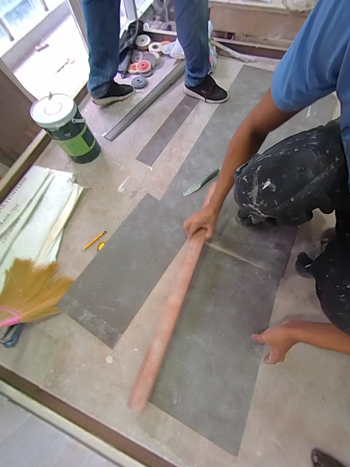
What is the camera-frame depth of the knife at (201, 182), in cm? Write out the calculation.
Edge pixels: (183, 196), (218, 168)
Actual span across the view: about 21.2 cm
Span in the image = sqrt((218 - 183)^2 + (196 - 168)^2) = 45 px
Focal length: about 150 px
Distance from the camera = focal length * actual span / span in the image = 150 * 21.2 / 45 = 70.7 cm
